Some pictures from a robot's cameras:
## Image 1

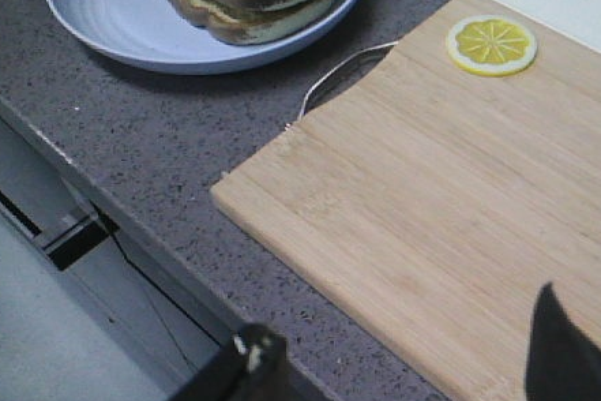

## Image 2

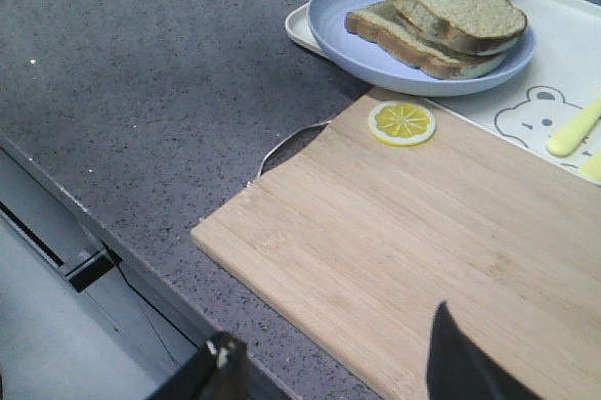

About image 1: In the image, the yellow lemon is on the right.
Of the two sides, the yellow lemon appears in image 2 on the right.
